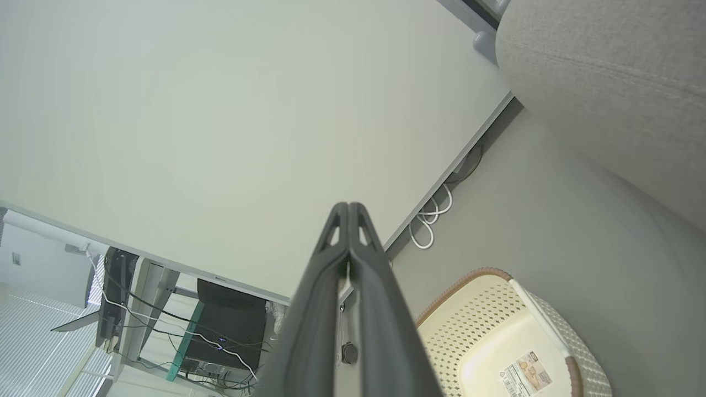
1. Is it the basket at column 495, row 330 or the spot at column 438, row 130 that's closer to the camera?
The basket at column 495, row 330
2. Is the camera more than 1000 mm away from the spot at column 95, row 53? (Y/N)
N
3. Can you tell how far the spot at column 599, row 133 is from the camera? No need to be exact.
244 mm
